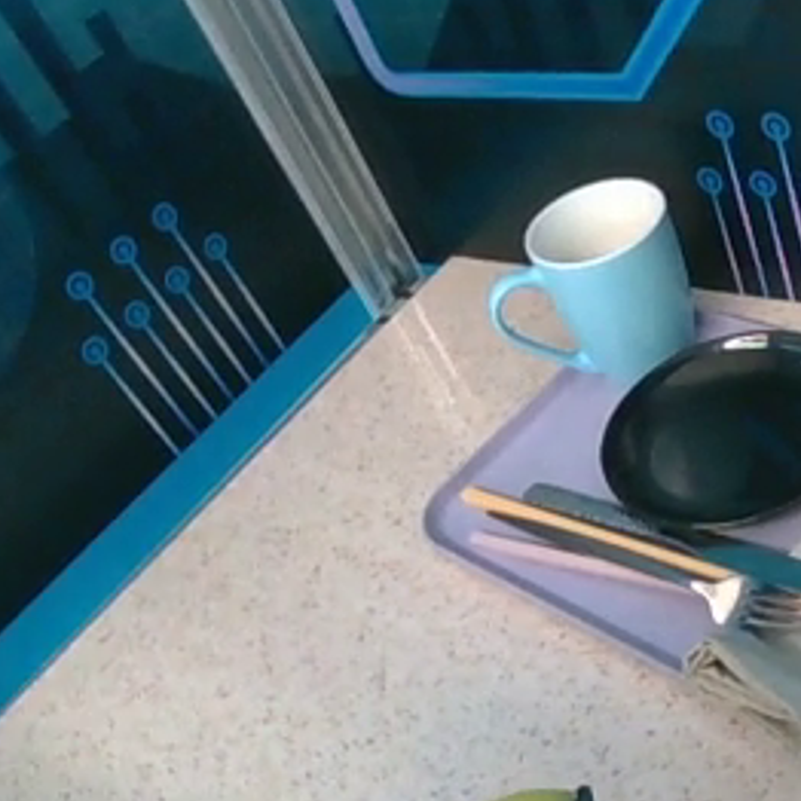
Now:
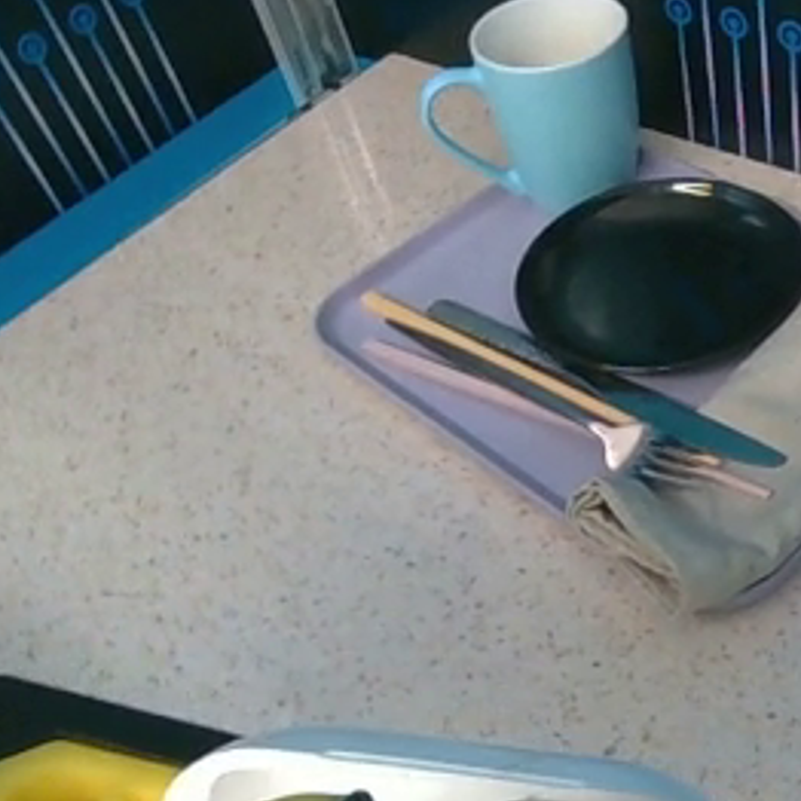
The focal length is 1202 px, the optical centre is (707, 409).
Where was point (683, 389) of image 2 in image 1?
[772, 535]
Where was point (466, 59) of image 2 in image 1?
[523, 259]
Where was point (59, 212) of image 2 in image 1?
[176, 455]
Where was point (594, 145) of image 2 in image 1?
[653, 316]
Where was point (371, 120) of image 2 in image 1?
[444, 323]
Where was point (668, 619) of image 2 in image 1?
[794, 760]
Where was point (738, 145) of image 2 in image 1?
[785, 291]
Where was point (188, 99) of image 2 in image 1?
[275, 330]
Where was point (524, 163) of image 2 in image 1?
[591, 344]
